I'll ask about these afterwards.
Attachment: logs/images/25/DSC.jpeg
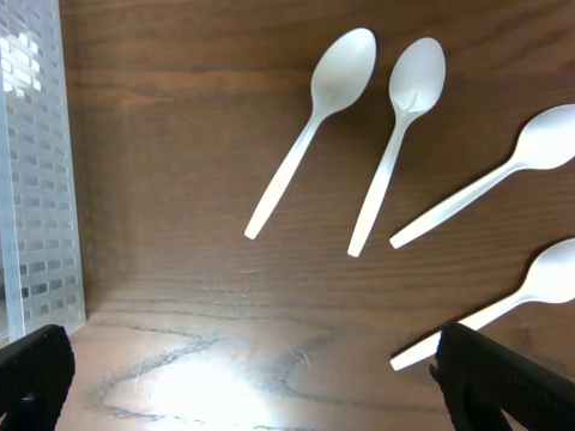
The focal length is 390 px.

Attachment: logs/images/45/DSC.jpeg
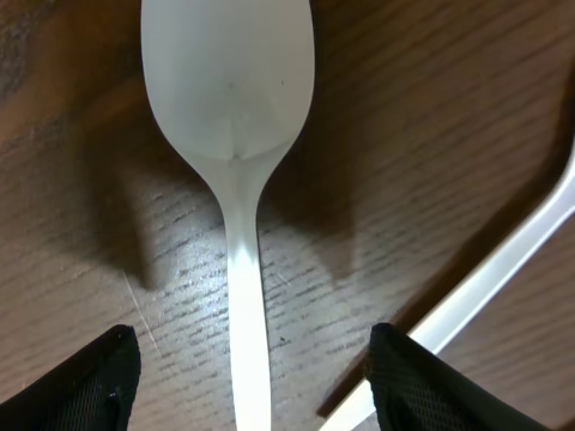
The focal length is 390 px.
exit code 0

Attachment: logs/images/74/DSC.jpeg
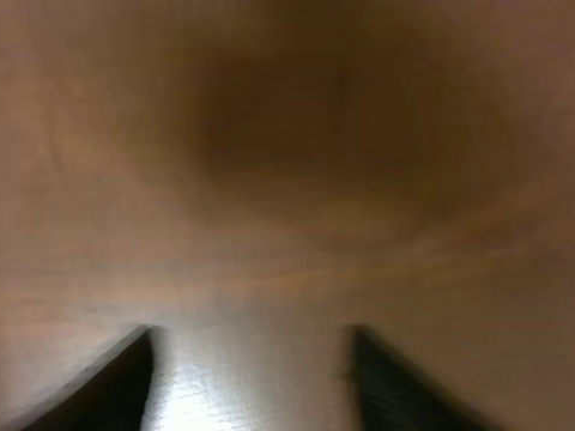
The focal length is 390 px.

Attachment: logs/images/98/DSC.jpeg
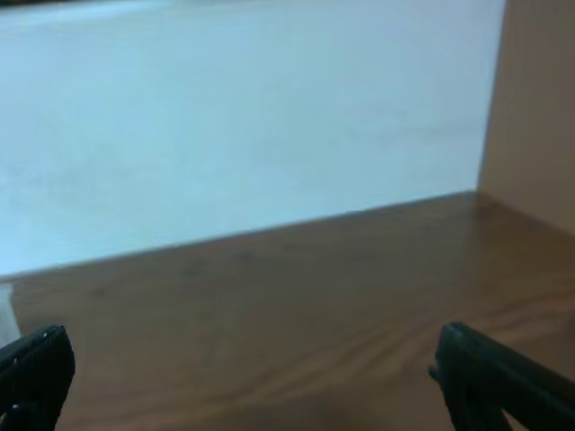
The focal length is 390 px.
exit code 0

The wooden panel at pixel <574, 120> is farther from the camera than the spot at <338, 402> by 9.2 in.
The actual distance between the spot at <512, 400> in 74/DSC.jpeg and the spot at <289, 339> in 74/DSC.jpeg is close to 5.0 in.
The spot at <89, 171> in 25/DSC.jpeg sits 11.2 in from the camera.
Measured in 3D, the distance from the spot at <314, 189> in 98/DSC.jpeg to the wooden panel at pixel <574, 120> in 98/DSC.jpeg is 14.8 in.
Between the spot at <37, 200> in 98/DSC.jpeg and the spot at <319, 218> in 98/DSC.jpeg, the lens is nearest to the spot at <37, 200> in 98/DSC.jpeg.
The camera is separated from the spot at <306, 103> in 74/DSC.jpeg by 7.8 in.
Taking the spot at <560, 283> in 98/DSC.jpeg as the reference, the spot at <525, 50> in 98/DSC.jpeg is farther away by 5.6 in.
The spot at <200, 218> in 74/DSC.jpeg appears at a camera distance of 7.4 in.
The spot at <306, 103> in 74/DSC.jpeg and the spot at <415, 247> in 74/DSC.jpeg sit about 3.7 in from each other.
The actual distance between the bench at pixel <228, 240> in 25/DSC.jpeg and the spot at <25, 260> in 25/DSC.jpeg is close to 5.2 in.
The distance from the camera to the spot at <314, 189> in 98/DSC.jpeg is 26.4 in.
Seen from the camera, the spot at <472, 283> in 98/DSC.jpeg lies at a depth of 19.7 in.
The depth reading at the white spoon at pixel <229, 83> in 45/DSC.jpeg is 3.5 in.
